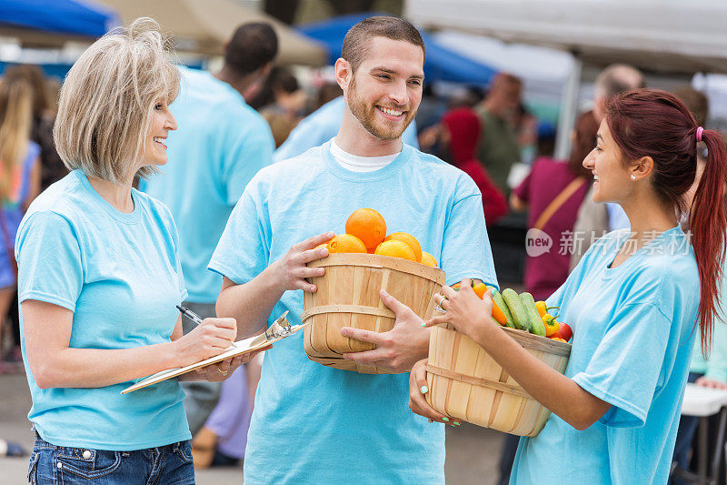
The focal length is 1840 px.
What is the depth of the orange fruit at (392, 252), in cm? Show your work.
Endpoints: (374, 250), (416, 258)
Real span ≈ 11.0 cm
Apparent span = √((416 - 374)² + (258 - 250)²) = 43 px
Depth = focal length × real span / apparent span = 1840 × 11.0 / 43 = 470.7 cm
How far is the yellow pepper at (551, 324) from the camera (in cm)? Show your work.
Endpoints: (546, 313), (552, 336)
Real span ≈ 6.4 cm
Apparent span = √((552 - 546)² + (336 - 313)²) = 24 px
Depth = focal length × real span / apparent span = 1840 × 6.4 / 24 = 490.7 cm
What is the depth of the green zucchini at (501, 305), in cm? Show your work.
Endpoints: (495, 288), (509, 327)
Real span ≈ 10.3 cm
Apparent span = √((509 - 495)² + (327 - 288)²) = 41 px
Depth = focal length × real span / apparent span = 1840 × 10.3 / 41 = 462.2 cm
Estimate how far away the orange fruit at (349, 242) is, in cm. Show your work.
Endpoints: (326, 246), (365, 246)
Real span ≈ 10.3 cm
Apparent span = 365 - 326 = 39 px
Depth = focal length × real span / apparent span = 1840 × 10.3 / 39 = 485.9 cm
